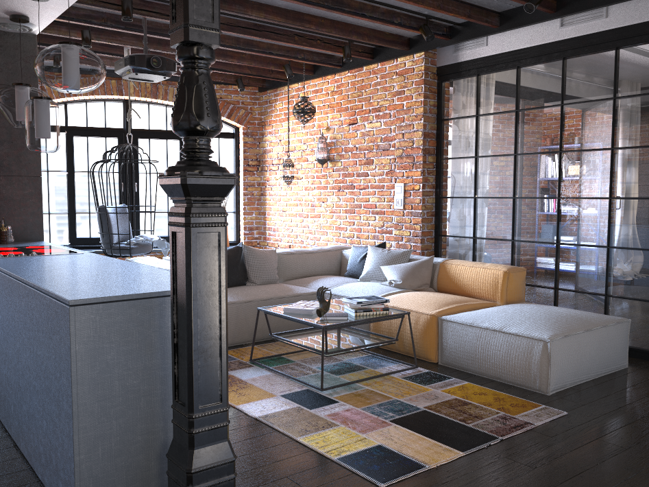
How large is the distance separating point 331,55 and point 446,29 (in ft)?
5.09

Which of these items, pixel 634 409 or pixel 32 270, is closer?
pixel 32 270

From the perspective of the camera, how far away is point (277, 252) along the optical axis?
19.6 ft

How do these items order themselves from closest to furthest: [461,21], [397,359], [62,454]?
1. [62,454]
2. [397,359]
3. [461,21]

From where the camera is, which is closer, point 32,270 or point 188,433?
point 188,433

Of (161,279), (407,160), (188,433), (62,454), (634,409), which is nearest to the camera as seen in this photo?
(188,433)

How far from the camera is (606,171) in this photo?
184 inches

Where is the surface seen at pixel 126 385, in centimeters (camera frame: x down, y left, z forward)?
(52, 72, 220)

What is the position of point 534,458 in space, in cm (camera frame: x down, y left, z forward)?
(99, -97, 278)

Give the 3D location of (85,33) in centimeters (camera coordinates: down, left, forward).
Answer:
(-186, 213, 542)

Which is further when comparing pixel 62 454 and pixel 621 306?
pixel 621 306

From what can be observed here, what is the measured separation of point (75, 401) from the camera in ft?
6.88

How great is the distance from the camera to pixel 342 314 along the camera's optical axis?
12.9ft

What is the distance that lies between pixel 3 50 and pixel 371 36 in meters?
3.04

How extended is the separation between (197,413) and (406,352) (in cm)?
276

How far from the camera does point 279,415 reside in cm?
330

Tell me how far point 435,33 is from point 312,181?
2.50 meters

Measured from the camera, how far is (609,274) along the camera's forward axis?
4.68 metres

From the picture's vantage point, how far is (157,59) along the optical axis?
4.90 meters

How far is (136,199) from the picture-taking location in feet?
26.0

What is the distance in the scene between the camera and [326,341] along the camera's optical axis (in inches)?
148

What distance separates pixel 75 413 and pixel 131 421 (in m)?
0.21

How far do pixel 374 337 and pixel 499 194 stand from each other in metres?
1.98
